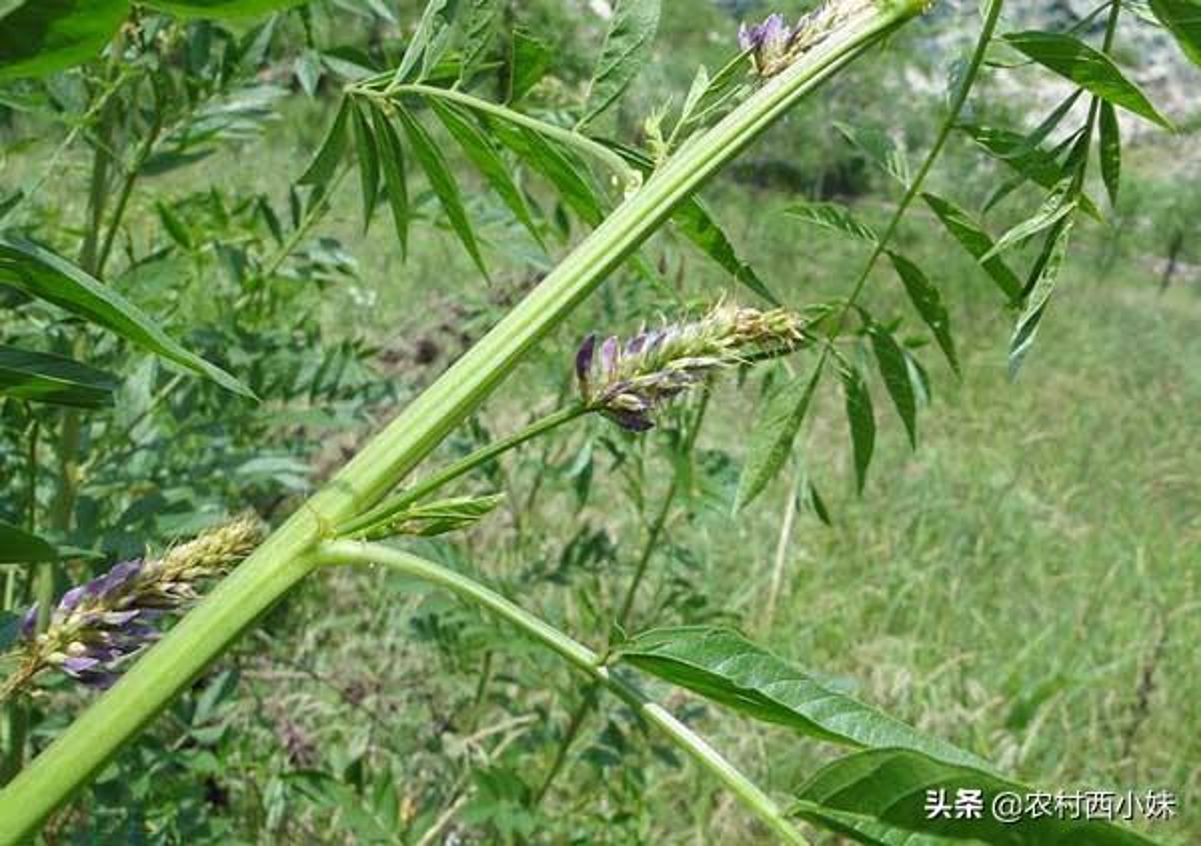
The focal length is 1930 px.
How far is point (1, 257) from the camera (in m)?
0.25
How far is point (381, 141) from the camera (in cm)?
34.3
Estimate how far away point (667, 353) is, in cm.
26.8
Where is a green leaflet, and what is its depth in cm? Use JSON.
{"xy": [773, 691], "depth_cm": 25.6}
